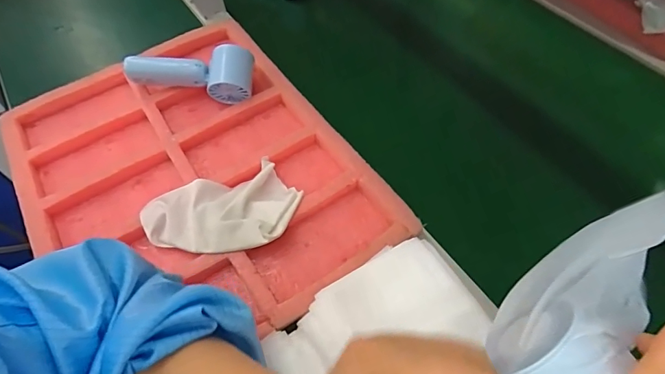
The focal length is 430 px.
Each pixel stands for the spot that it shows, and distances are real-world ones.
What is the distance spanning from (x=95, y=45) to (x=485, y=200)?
82.3 centimetres

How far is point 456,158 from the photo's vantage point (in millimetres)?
959

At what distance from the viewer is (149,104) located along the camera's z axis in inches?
21.25

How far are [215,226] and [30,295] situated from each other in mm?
183

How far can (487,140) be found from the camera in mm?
918

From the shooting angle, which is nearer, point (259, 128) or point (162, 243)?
point (162, 243)

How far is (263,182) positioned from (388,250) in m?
0.158

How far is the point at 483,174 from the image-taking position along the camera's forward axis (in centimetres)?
94.7

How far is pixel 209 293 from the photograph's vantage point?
30.4 centimetres

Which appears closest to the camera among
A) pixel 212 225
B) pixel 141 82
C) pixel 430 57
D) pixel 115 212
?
pixel 212 225

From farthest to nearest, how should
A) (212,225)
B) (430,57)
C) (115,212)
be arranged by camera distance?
1. (430,57)
2. (115,212)
3. (212,225)

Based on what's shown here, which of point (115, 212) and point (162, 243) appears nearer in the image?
point (162, 243)

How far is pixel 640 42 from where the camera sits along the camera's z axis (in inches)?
23.58

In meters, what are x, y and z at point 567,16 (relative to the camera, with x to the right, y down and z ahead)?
(0.371, -0.270, 0.677)

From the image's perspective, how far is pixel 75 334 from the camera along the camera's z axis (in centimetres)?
26.4

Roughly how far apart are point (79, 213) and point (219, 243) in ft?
0.611

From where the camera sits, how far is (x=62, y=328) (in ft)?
0.859

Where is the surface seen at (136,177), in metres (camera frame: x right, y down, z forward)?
(-0.227, -0.012, 0.499)

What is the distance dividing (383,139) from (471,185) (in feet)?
0.724

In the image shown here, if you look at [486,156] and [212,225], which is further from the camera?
[486,156]

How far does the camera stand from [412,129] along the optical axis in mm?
953

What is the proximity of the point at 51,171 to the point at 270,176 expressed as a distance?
0.271m

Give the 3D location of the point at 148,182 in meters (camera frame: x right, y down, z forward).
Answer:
(-0.213, -0.005, 0.499)
